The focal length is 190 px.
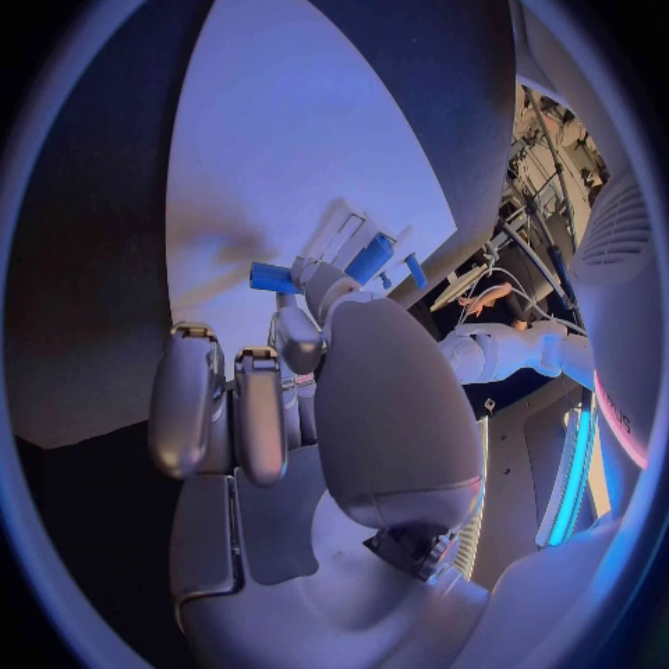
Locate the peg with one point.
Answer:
(275,276)

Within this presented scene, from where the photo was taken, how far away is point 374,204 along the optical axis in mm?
144

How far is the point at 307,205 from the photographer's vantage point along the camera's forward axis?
11.5 cm

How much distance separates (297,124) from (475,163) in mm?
222

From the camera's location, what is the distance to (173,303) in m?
0.11

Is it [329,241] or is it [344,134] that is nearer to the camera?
[344,134]

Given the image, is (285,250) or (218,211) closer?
(218,211)

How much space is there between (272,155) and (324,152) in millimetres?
30

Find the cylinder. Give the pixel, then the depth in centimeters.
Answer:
(368, 261), 16.5 centimeters

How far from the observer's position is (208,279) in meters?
0.12

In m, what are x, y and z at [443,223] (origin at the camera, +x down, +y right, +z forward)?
(-0.135, 0.176, 0.239)

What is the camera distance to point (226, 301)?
0.15 meters

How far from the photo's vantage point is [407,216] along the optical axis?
0.595 feet

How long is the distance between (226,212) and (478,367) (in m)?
0.46

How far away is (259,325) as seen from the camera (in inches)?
8.26

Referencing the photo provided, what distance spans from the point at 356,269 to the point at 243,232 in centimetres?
10.6

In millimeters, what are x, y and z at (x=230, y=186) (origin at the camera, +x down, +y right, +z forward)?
(-61, -51, 77)

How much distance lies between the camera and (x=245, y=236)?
109 mm

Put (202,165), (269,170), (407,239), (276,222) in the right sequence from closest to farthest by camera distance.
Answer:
(202,165) < (269,170) < (276,222) < (407,239)
